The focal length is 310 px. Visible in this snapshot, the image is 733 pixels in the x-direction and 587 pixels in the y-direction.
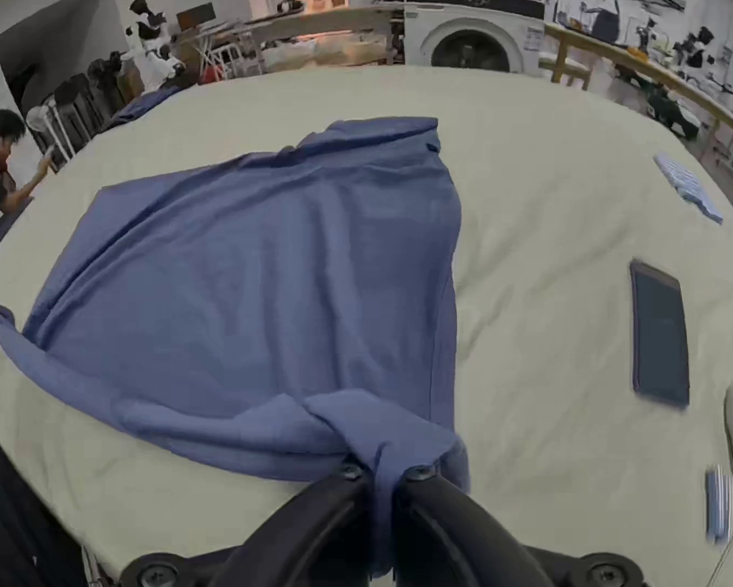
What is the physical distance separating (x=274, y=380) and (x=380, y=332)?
9.7cm

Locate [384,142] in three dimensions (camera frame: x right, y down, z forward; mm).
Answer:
(24, -218, 415)

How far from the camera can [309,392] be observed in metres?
0.231

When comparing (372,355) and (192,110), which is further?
(192,110)

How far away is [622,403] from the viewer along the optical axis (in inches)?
7.56

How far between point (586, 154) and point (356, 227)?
0.439 meters

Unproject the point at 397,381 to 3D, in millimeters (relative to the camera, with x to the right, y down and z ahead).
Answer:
(24, 68, 231)

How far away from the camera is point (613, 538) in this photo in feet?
0.425

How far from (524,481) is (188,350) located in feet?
1.009

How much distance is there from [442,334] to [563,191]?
28.7 cm

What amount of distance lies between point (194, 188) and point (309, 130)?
0.220 meters

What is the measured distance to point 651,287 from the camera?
0.254 meters

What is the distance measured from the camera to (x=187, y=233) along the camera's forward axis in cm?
35.8

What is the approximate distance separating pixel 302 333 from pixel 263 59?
199.3cm

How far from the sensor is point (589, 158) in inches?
16.15

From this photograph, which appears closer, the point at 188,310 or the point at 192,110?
the point at 188,310

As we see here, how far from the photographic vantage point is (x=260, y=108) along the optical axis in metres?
0.606

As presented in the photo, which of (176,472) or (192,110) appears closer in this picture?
(176,472)

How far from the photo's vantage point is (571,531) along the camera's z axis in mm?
144

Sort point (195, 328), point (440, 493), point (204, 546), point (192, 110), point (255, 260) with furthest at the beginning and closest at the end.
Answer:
point (192, 110) > point (255, 260) > point (195, 328) > point (204, 546) > point (440, 493)

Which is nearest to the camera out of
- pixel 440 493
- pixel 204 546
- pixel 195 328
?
pixel 440 493

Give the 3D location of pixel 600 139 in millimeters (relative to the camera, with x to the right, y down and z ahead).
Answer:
(467, -327, 461)

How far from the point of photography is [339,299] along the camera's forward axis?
0.280m
